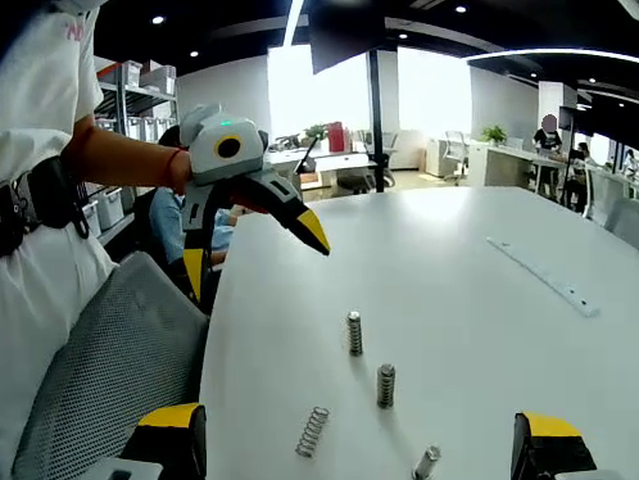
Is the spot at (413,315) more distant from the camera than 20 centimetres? Yes.
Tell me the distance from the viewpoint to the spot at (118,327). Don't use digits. Twenty-five centimetres.
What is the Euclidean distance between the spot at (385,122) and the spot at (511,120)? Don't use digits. Two hundred eighty centimetres.
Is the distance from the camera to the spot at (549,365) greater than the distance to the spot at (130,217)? No.
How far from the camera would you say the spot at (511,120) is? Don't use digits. Four hundred twenty-two centimetres.
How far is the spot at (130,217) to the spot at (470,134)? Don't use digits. Five hundred thirty-three centimetres.
